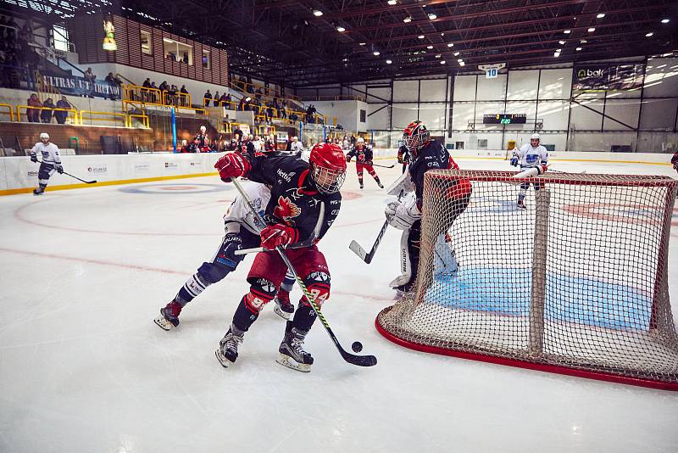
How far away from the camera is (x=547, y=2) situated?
16.0 metres

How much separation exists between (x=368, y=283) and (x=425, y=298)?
0.70 m

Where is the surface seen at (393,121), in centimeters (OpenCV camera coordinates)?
(426, -815, 3291)

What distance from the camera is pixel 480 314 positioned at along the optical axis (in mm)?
2762

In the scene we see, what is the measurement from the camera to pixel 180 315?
2.77 metres

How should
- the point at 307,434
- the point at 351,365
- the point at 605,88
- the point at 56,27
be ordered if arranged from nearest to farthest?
the point at 307,434 → the point at 351,365 → the point at 56,27 → the point at 605,88

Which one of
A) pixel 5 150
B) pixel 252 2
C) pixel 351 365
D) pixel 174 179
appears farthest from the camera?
pixel 252 2

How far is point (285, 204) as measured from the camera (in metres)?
2.05

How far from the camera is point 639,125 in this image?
85.9 feet

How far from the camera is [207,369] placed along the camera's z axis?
6.87 ft

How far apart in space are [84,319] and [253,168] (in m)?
1.55

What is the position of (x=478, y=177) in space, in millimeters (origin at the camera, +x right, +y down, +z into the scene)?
(782, -273, 2369)

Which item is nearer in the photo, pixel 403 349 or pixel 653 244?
pixel 403 349

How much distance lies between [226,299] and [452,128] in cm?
2997

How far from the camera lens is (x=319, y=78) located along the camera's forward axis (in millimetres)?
32719

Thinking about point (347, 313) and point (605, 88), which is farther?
point (605, 88)

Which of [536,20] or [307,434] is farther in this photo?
[536,20]

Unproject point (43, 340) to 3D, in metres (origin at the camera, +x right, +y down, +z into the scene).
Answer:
(-1.68, 0.65, 2.40)

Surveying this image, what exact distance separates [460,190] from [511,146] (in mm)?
26508

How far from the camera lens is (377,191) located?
33.4 feet

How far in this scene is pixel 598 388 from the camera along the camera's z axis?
1.95 metres

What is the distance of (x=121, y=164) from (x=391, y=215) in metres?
9.69

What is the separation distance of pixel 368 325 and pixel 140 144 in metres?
11.1
